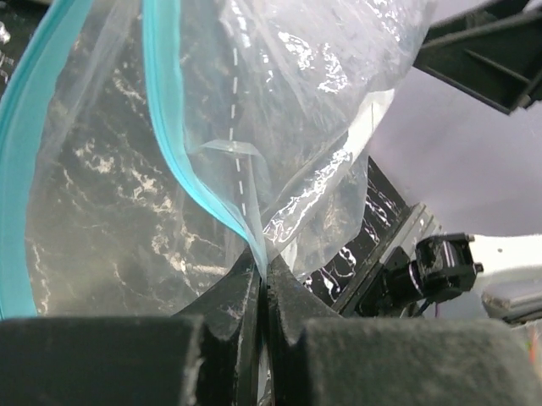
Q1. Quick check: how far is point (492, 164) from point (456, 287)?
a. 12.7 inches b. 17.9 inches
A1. a. 12.7 inches

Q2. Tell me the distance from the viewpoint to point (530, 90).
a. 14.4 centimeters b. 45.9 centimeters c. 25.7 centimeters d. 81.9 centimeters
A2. c. 25.7 centimeters

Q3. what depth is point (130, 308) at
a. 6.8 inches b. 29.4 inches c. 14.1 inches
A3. c. 14.1 inches

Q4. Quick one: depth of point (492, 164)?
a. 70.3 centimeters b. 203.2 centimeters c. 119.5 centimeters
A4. a. 70.3 centimeters

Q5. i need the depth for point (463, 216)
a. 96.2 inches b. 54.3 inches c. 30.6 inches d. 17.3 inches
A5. c. 30.6 inches

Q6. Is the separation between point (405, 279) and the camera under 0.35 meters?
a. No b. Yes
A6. a. No

